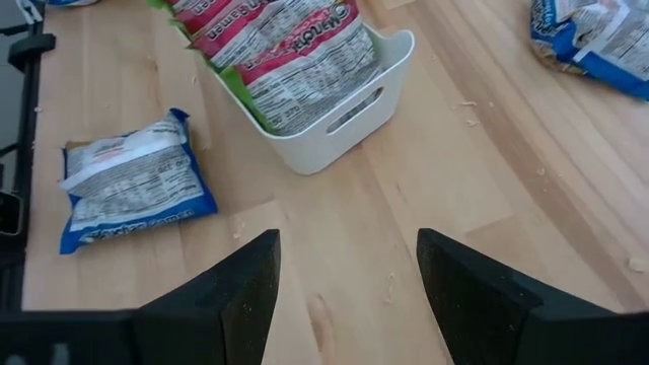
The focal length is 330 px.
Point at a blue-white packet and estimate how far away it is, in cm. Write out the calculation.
Pixel: (134, 186)
Edges: (69, 195), (196, 160)
Apparent size = √((196 - 69)² + (195 - 160)²) = 132 px
Physical size ≈ 12.1 cm
Depth = focal length × physical size / apparent size = 330 × 12.1 / 132 = 30.2 cm
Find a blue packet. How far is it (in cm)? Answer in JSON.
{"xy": [589, 31], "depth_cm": 28.9}
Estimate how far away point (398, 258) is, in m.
0.261
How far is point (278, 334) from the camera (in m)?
0.248
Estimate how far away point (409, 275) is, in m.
0.255
